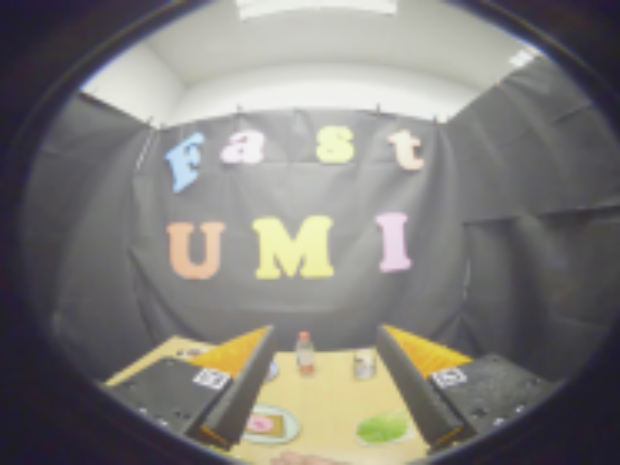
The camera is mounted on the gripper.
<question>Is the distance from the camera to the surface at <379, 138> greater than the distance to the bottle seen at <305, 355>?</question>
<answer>Yes.</answer>
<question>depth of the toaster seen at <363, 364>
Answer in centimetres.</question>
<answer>The picture puts the toaster seen at <363, 364> at a depth of 54 centimetres.</answer>
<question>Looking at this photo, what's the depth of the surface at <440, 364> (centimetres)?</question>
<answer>From the lens, the surface at <440, 364> is about 7 centimetres away.</answer>
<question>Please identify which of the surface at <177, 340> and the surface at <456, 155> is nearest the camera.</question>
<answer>Depth-wise, of the surface at <177, 340> and the surface at <456, 155>, the nearer is the surface at <177, 340>.</answer>
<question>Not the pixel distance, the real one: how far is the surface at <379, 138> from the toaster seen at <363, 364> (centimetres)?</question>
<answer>Measured in 3D, the distance from the surface at <379, 138> to the toaster seen at <363, 364> is 120 centimetres.</answer>
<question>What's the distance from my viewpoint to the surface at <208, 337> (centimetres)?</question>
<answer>Judging by eye, the surface at <208, 337> is 82 centimetres from the camera.</answer>
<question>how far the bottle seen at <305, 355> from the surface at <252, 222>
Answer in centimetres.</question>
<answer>The distance from the bottle seen at <305, 355> to the surface at <252, 222> is 67 centimetres.</answer>
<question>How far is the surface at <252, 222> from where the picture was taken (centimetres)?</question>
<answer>From the lens, the surface at <252, 222> is about 92 centimetres away.</answer>
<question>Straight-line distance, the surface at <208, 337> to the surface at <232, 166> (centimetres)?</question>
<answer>The surface at <208, 337> and the surface at <232, 166> are 99 centimetres apart.</answer>
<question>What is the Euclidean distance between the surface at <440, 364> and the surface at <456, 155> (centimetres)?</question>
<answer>The distance from the surface at <440, 364> to the surface at <456, 155> is 122 centimetres.</answer>
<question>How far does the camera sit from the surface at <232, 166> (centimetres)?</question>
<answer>The distance from the camera to the surface at <232, 166> comes out to 95 centimetres.</answer>
